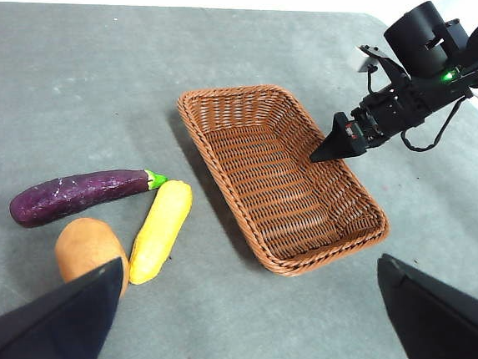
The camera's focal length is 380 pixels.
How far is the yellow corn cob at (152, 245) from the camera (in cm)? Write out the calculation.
Actual size ≈ 12.9 cm
Edge pixels: (135, 283), (182, 182)
Size in the image = √((182 − 135)² + (283 − 182)²) = 111 px
Distance from the camera = focal length × actual size / size in the image = 380 × 12.9 / 111 = 44.2 cm
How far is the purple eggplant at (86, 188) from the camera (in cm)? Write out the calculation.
Actual size ≈ 3.6 cm
Edge pixels: (82, 174), (91, 205)
Size in the image = √((91 − 82)² + (205 − 174)²) = 32 px
Distance from the camera = focal length × actual size / size in the image = 380 × 3.6 / 32 = 42.8 cm
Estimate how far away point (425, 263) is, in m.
0.54
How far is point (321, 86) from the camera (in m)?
0.75
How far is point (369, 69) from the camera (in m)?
0.46
